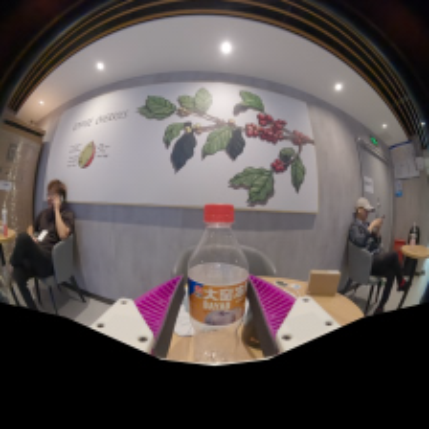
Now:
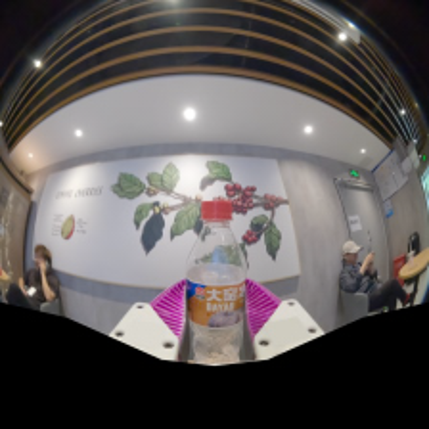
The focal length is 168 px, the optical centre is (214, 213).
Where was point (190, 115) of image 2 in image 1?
[226, 49]
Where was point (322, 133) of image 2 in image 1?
[351, 94]
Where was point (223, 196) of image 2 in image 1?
[255, 123]
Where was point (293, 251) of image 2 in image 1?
[314, 189]
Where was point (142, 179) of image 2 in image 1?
[173, 101]
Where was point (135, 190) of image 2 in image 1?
[164, 111]
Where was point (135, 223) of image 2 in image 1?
[164, 142]
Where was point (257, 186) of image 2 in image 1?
[287, 121]
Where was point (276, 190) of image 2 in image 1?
[304, 129]
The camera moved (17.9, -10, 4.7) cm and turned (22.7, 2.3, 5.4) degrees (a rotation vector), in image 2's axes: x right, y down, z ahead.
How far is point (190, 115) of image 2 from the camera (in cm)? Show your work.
Match in image 1: (226, 49)
Lens distortion: too large to triangulate
Depth by eye: about 140.3 cm
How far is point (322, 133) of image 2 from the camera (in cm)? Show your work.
Match in image 1: (351, 94)
Lens distortion: too large to triangulate
Depth by eye: about 156.8 cm
